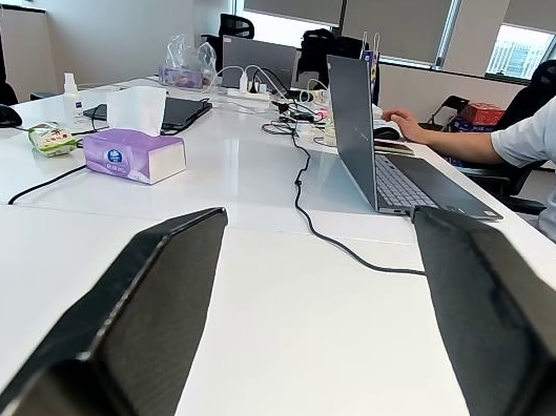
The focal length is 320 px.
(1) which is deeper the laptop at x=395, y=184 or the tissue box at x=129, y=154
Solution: The laptop lies farther out.
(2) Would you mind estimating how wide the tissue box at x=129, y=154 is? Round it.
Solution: Maybe 3 in.
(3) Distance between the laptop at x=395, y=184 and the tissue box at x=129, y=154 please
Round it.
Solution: Best guess: 20 in.
